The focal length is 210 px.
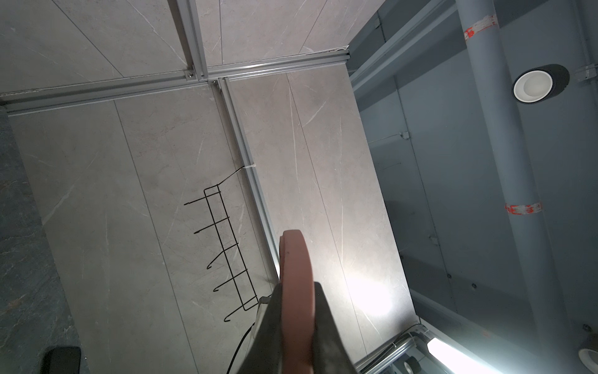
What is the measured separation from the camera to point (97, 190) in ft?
1.794

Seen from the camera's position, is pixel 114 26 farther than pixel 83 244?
No

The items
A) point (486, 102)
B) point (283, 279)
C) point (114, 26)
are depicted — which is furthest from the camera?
point (486, 102)

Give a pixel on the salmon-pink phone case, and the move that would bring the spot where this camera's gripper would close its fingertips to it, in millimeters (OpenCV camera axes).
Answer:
(296, 269), offset (0, -16, -9)

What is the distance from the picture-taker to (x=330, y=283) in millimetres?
733

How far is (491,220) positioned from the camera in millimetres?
2362

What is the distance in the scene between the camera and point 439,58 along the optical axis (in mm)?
2433

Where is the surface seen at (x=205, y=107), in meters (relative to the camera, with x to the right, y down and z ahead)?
(-0.287, -0.202, 0.643)

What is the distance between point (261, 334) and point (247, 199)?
2.013 feet

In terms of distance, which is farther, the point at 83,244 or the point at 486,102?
the point at 486,102

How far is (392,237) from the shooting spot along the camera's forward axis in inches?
32.64

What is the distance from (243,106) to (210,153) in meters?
0.176

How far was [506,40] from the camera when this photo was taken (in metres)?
1.863

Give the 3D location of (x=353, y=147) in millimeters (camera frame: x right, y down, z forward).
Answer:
(208, -108, 801)

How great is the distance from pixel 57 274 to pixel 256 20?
2.300ft

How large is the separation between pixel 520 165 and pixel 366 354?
1467 mm

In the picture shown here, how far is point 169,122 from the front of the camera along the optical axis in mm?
609

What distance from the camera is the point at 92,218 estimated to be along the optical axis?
1.770 feet
